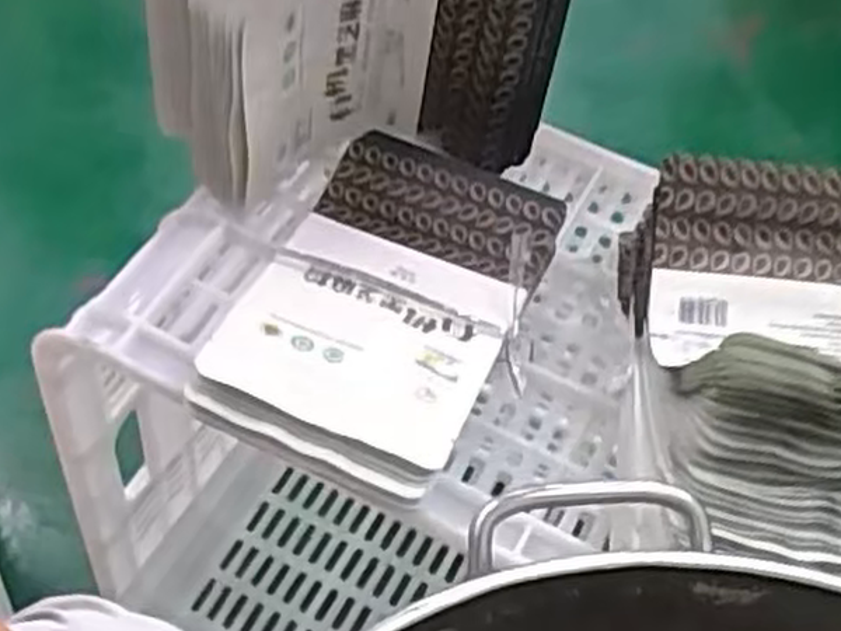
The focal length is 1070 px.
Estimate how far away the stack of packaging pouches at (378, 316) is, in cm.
59.8
